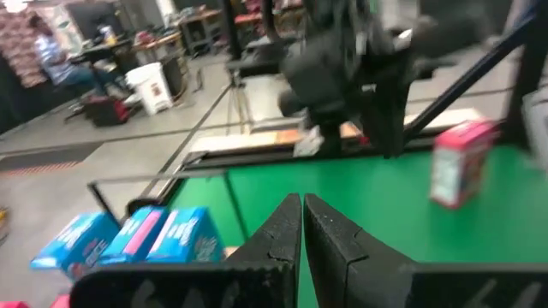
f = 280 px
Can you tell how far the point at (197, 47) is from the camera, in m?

Roughly 5.480 metres

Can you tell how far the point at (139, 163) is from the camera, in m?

Roughly 2.724 metres

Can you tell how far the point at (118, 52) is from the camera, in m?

Roughly 3.888 metres

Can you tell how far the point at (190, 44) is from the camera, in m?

Roughly 5.350 metres

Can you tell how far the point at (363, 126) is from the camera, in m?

Roughly 0.258 metres

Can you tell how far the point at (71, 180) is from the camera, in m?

Roughly 2.716 metres

